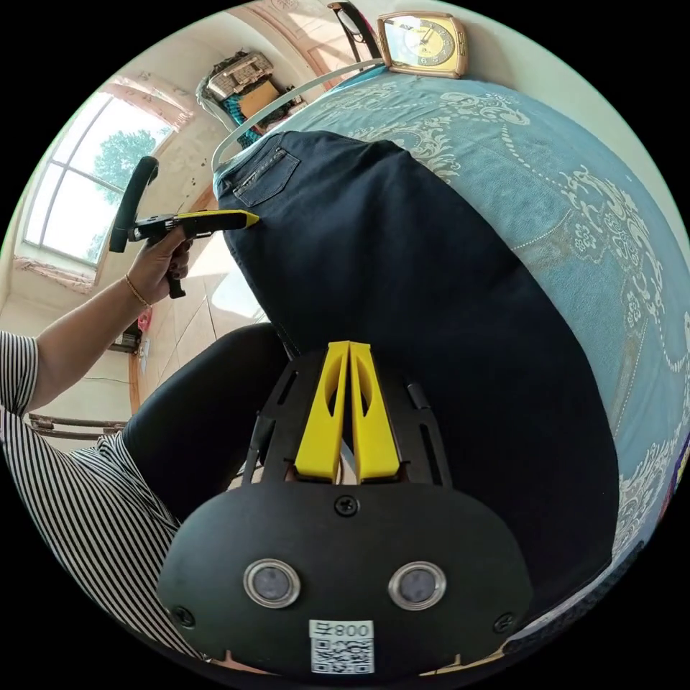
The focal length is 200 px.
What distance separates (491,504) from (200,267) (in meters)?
2.29

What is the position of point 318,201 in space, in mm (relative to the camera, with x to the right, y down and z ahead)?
(-42, -220, 247)

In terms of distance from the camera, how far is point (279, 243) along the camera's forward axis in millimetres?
264

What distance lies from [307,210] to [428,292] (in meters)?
0.22

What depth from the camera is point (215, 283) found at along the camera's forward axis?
1.34 metres

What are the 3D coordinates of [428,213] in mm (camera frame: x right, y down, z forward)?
(90, -155, 185)

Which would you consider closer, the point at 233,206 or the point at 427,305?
the point at 427,305

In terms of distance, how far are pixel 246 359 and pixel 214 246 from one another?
1.90 m

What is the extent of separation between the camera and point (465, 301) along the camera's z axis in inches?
6.44

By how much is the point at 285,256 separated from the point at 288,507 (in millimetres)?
281

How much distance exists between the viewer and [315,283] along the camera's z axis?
0.23m

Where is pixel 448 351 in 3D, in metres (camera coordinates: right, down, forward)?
(0.089, -0.001, 0.164)

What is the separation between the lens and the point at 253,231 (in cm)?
29.5

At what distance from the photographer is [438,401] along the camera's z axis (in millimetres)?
162

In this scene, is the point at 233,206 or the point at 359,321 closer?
the point at 359,321

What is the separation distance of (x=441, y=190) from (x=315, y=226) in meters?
0.17

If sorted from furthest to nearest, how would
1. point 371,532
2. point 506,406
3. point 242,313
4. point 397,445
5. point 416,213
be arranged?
point 242,313
point 416,213
point 506,406
point 397,445
point 371,532

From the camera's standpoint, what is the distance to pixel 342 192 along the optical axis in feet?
0.76

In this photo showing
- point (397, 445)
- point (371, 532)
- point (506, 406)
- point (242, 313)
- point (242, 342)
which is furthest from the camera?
point (242, 313)

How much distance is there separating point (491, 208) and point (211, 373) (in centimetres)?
41.0

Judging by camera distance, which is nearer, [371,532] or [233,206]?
[371,532]

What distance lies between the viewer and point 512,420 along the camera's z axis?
13.4cm

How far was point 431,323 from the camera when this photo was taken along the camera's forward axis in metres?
0.17
